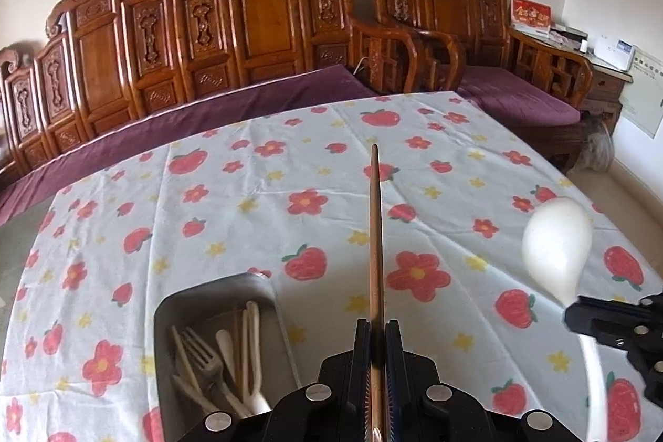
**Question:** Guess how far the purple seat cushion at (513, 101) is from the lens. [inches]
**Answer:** 37.5

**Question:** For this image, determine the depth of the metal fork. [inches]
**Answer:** 10.1

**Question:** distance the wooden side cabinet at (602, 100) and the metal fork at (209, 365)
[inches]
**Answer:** 71.7

